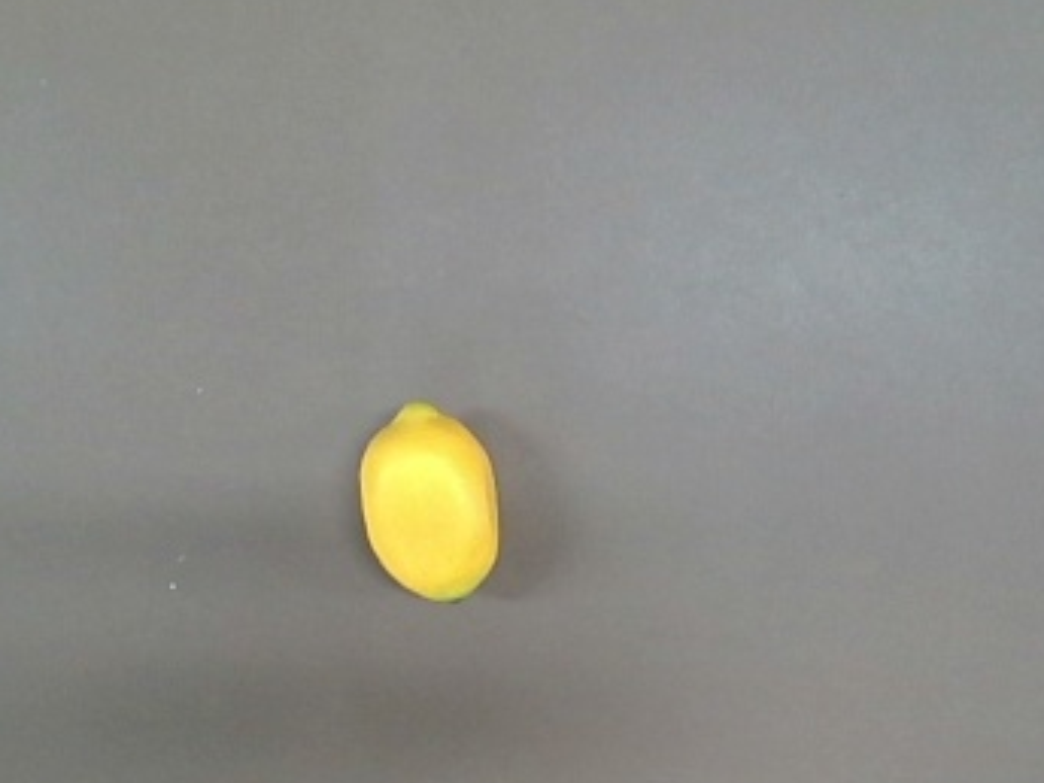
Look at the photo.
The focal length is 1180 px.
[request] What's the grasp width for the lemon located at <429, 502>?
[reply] 5.9 cm
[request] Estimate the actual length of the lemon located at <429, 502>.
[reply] 8.8 cm
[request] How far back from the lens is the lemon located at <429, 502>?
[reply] 51.7 cm
